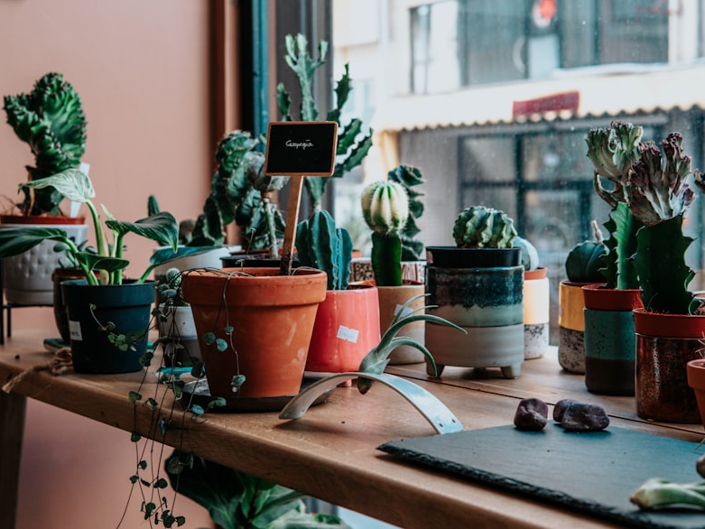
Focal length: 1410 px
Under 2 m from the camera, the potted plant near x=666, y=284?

Yes

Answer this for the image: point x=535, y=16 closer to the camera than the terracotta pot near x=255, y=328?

No

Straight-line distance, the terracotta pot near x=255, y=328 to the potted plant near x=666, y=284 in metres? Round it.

Roughly 0.4 m

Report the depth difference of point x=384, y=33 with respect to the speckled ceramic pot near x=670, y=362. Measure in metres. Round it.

Roughly 0.9 m

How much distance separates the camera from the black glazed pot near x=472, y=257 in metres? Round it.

Roughly 1.7 m

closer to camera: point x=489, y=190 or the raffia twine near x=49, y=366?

The raffia twine near x=49, y=366

